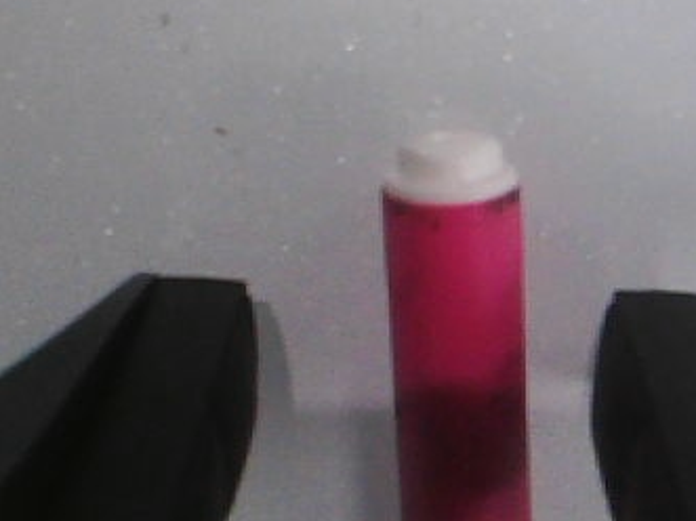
(1) Which of the spot at (156, 454) and the spot at (448, 486) is the camera farther from?
Solution: That would be the spot at (448, 486).
(2) what is distance between the spot at (692, 303) and the spot at (554, 444)
(Unit: inches)
Solution: That's roughly 1.2 inches.
(3) Camera-to-spot at (476, 173) range? (Unit: inches)
Solution: 4.6 inches.
(4) How far does the spot at (371, 230) lie from the point of view of this shot? (Unit: inches)
Solution: Maybe 5.0 inches.
(5) Which is farther from the spot the photo was taken from, the spot at (692, 303) or the spot at (554, 444)?
Solution: The spot at (554, 444) is the more distant one.
(6) How far is the spot at (249, 213) from me, looking through this camera? (Unit: inches)
Solution: It's roughly 5.0 inches from the lens.
